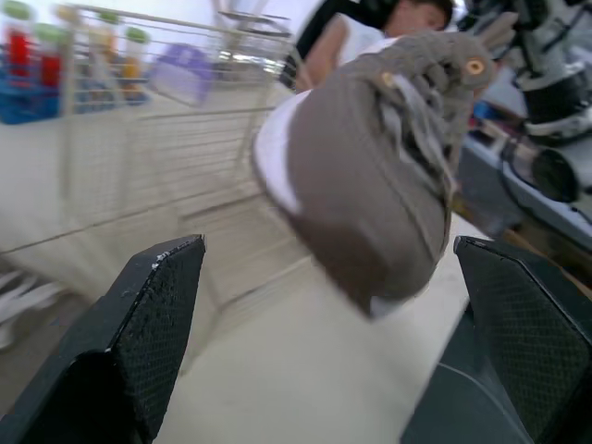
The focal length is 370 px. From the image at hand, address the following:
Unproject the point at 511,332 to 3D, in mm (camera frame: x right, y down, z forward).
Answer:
(45, 24, 76)

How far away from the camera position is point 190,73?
64.6 cm

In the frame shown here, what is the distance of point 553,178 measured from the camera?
390 mm

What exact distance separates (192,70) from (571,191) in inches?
23.78

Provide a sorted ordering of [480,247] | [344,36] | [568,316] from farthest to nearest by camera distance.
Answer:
[344,36] → [480,247] → [568,316]

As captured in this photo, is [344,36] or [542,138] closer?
[542,138]

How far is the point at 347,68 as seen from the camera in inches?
7.33

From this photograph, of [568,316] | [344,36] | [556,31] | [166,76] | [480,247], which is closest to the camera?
[568,316]

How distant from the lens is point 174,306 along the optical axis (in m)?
0.08

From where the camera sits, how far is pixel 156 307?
0.229 ft

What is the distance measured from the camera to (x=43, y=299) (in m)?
0.27

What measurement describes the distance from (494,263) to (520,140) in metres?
0.42

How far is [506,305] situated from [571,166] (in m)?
0.38

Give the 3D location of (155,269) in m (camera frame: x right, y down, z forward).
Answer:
(-0.028, 0.010, 0.071)

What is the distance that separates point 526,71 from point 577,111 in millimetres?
64

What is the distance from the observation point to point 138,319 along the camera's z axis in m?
0.06

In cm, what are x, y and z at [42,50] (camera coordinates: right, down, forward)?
(-32.8, -21.6, 46.2)

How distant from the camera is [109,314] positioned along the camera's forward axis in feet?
0.20

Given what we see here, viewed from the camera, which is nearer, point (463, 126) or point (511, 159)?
point (463, 126)

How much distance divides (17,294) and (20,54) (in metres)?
0.36

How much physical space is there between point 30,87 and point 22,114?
0.04 m

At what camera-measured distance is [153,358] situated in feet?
0.22

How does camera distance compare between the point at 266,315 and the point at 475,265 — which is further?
the point at 266,315
